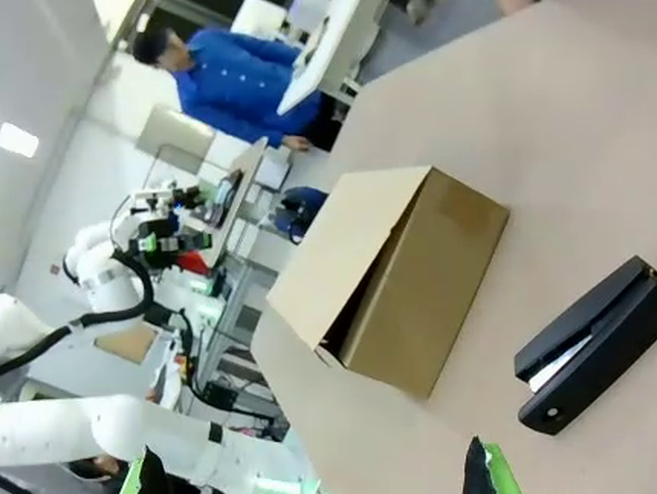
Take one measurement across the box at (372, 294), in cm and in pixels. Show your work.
Real span ≈ 18.1 cm
Endpoints: (339, 366), (433, 167)
Apparent span = √((433 - 339)² + (366 - 167)²) = 220 px
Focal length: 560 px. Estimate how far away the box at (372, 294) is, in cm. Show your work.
Distance = focal length · real span / apparent span = 560 · 18.1 / 220 = 46.1 cm
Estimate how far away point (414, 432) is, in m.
0.478
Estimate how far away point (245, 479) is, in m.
0.938
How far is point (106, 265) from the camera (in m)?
1.000
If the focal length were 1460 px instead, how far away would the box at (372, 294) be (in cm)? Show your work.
Distance = focal length · real span / apparent span = 1460 · 18.1 / 220 = 120.1 cm
